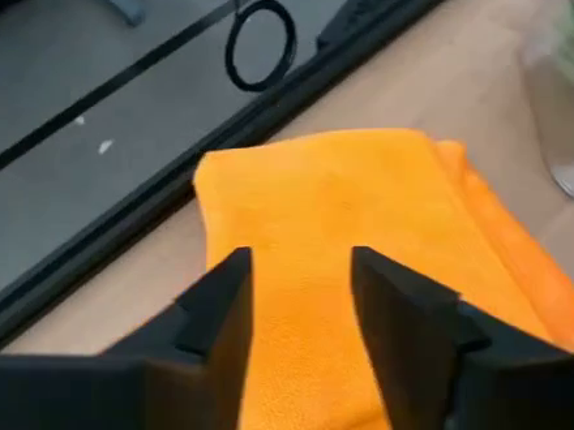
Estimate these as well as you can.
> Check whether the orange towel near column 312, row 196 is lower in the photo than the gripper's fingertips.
No
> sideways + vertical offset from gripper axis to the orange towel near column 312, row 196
1.7 cm to the right / 2.0 cm down
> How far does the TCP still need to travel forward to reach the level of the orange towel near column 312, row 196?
Approx. 11.8 cm
